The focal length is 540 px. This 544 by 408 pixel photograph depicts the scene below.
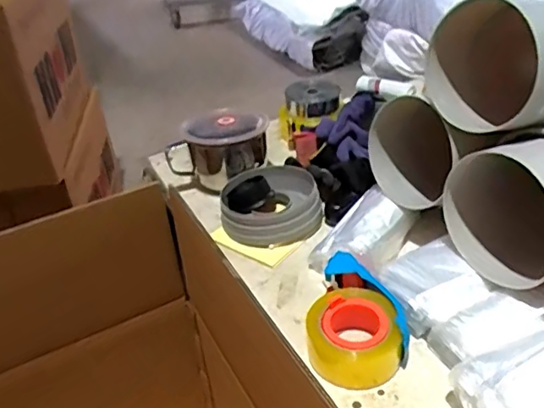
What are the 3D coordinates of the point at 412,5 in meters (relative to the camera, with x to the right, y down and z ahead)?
(0.308, -0.435, 1.193)

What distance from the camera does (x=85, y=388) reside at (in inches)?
37.31

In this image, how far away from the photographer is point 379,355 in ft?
1.911

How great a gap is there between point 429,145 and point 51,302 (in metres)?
0.600

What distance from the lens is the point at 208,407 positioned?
1125 mm

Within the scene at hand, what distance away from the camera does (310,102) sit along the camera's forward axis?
0.993 metres

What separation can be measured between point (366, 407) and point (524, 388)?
0.511ft

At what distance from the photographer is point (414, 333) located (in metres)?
0.630

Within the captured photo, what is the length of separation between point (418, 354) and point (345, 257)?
0.459ft

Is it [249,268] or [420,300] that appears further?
[249,268]

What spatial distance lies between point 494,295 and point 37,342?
0.673 meters

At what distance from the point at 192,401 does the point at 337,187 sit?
570mm

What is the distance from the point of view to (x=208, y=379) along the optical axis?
42.69 inches

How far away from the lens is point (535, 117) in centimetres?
59.7

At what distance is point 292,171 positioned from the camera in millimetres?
858

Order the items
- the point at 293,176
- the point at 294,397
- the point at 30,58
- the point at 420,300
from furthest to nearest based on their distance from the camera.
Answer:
the point at 30,58 → the point at 293,176 → the point at 294,397 → the point at 420,300

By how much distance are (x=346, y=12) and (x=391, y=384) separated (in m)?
2.053

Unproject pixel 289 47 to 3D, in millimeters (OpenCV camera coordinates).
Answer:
(83, -729, 2536)

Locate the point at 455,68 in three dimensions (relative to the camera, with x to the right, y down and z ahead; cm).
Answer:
(23.1, -17.1, 68.5)

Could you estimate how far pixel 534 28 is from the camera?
560 mm

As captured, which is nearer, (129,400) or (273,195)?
(273,195)

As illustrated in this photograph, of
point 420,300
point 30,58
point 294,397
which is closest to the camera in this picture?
point 420,300
